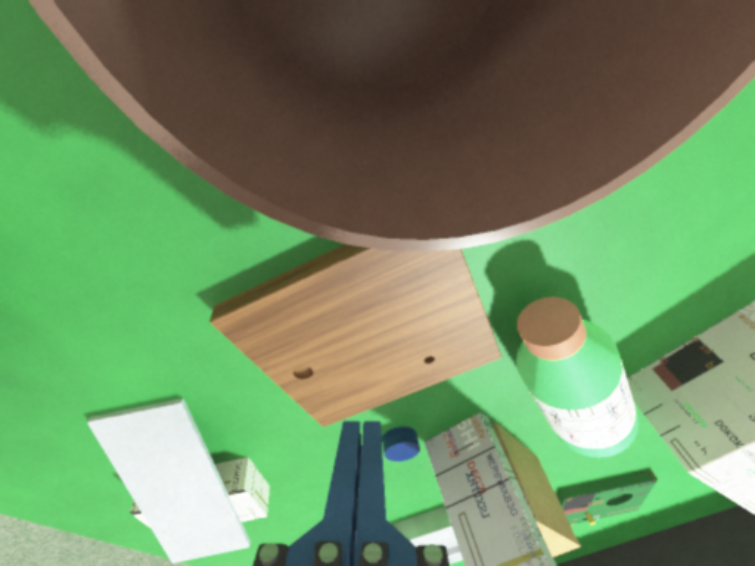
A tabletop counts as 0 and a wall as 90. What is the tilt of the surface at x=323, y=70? Approx. 0 deg.
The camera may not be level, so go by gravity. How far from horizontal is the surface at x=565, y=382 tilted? Approx. 36 deg.
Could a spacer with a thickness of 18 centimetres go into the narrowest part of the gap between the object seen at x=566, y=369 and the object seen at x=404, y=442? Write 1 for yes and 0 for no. 0
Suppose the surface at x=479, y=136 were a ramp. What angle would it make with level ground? Approx. 89 deg.
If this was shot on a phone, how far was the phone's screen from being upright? Approx. 52 deg.
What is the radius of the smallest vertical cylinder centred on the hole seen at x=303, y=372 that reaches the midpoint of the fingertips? Approx. 5 centimetres.
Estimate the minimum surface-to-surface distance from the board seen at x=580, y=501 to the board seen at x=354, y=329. Approx. 26 centimetres.
